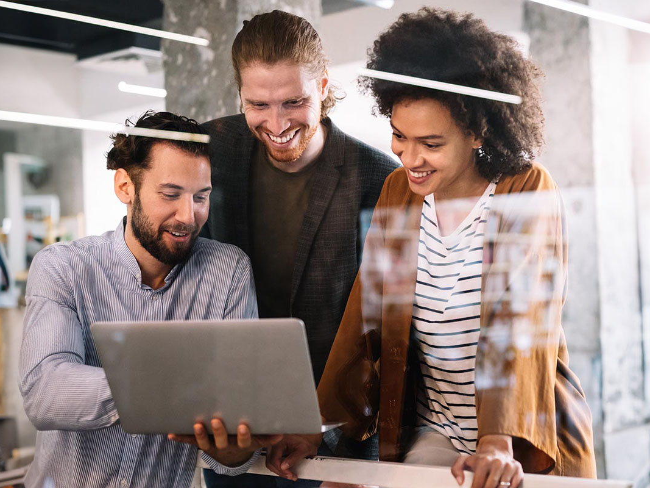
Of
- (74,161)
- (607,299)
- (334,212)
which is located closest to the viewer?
(607,299)

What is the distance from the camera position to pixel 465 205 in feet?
4.82

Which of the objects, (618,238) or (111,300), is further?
(111,300)

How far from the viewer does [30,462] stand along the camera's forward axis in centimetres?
195

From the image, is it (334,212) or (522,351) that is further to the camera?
(334,212)

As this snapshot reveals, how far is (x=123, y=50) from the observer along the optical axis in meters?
2.00

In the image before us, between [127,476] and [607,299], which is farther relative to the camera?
[127,476]

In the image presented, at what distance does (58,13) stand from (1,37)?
0.18 metres

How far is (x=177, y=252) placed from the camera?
5.79 ft

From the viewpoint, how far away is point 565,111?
1.42 m

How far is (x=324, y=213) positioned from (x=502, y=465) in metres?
0.68

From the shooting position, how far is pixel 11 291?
198cm

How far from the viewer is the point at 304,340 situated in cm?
137

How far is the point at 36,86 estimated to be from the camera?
79.7 inches

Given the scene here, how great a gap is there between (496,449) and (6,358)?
134 cm

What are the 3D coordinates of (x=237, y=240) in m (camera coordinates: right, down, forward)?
(-0.22, -0.01, 1.79)

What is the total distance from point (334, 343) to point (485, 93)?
65 centimetres

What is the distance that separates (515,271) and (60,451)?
3.81 feet

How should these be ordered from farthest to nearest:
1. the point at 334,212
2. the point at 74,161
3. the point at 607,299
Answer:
the point at 74,161 → the point at 334,212 → the point at 607,299

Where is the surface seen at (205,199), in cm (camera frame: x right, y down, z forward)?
(-29, -11, 178)

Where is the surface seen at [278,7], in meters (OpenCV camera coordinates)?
(-0.11, -0.58, 1.77)

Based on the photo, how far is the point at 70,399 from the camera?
1617 millimetres

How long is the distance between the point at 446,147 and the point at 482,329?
0.37 meters
